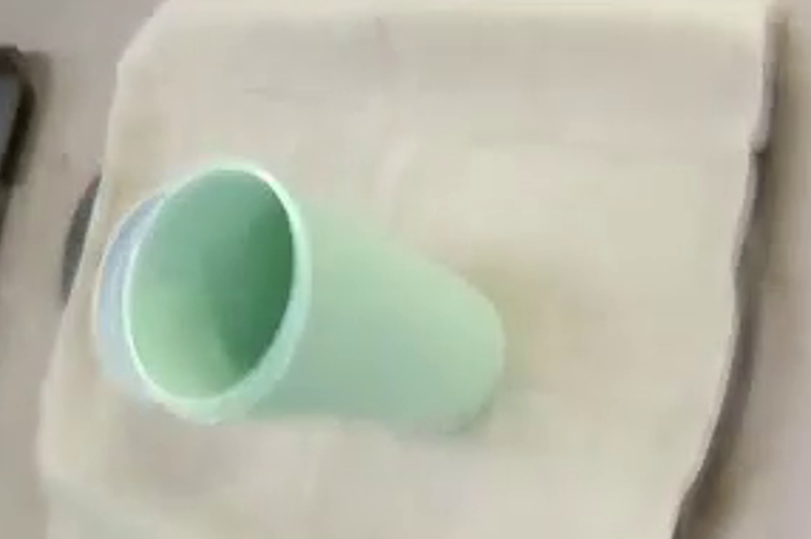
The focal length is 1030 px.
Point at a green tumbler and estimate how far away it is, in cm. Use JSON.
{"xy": [361, 350], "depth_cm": 35.5}
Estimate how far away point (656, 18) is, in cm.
39.5
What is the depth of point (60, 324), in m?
0.67
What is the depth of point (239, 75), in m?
0.57
